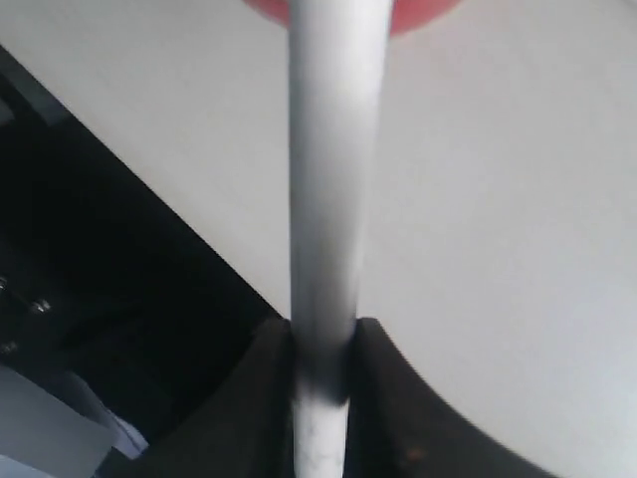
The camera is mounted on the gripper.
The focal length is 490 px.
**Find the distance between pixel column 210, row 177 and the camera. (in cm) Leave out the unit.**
28.6

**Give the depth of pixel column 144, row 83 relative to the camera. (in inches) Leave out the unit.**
10.9

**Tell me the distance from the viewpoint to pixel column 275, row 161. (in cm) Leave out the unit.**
27.6

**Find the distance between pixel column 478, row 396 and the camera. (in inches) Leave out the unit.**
11.4

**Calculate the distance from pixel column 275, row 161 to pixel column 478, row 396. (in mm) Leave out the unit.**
180

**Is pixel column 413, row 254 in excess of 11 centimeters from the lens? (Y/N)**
Y

